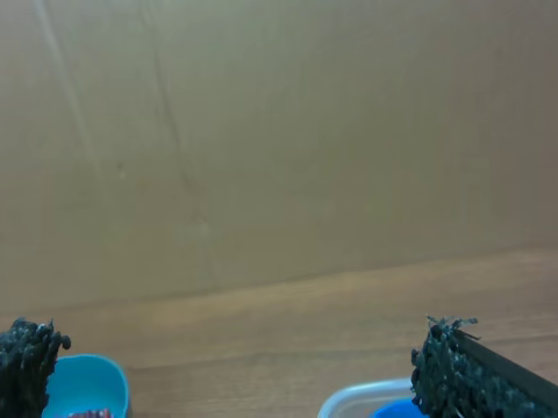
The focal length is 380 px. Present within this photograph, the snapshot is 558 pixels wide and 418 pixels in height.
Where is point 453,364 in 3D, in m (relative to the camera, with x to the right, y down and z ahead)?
(0.038, 0.034, 0.087)

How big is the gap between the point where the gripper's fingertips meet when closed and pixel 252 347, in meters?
0.409

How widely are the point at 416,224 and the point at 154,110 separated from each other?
1.339 ft

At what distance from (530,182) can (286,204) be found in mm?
327

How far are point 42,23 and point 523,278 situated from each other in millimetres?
712

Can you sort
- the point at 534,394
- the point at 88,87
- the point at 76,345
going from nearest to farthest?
the point at 534,394 < the point at 88,87 < the point at 76,345

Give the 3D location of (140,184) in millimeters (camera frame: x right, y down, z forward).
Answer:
(-210, -38, 551)

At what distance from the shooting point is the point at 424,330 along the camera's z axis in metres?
0.455

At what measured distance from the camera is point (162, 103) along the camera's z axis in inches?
19.98

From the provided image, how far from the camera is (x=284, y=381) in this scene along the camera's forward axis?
420 mm

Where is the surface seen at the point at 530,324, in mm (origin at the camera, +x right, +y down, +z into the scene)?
(272, 126, 437)

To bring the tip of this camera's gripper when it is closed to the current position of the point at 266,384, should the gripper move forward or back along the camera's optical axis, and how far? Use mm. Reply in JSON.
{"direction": "forward", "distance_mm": 324}

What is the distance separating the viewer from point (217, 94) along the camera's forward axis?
1.647 ft

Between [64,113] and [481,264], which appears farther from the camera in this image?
[481,264]

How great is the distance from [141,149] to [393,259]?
408 millimetres

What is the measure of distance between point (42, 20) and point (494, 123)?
0.609 m

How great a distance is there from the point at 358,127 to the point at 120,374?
0.405 meters

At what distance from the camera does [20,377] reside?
0.076 m

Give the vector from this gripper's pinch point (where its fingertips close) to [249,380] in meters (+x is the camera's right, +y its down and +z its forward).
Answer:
(-0.025, 0.162, 0.335)

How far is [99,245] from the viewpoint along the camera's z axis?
1.941 ft

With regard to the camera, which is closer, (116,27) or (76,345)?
(116,27)

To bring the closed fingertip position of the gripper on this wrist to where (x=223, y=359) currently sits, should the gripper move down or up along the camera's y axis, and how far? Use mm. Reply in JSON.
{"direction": "down", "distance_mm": 153}

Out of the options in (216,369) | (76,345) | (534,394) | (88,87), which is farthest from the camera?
(76,345)

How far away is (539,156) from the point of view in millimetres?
525

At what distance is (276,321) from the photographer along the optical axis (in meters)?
0.517

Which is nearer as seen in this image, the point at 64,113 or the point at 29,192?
the point at 64,113

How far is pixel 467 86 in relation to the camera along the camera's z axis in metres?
0.495
